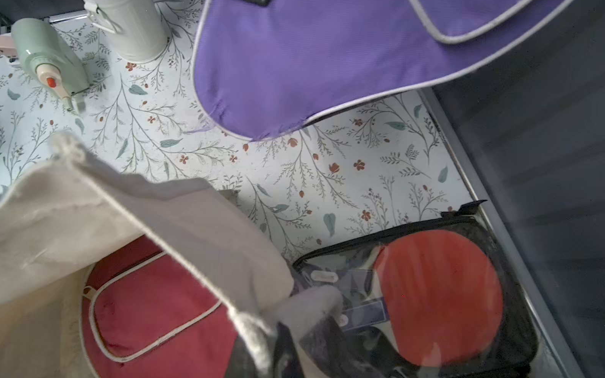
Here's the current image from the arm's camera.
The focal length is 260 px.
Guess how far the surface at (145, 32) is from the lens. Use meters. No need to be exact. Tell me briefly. The surface at (145, 32) appears at a camera distance of 0.38 meters.
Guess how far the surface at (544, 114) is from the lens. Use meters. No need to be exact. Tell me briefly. The surface at (544, 114) appears at a camera distance of 0.35 meters.
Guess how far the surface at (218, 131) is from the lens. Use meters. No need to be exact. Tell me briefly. The surface at (218, 131) appears at a camera distance of 0.39 meters.
